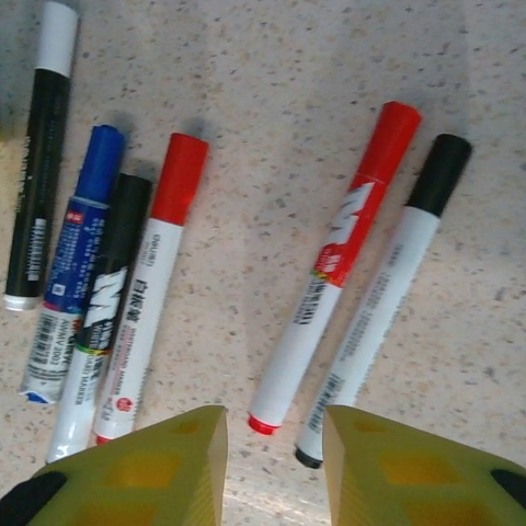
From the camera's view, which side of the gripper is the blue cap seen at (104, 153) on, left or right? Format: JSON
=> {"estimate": "left"}
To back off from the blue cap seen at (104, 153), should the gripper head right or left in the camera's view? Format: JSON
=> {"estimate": "right"}
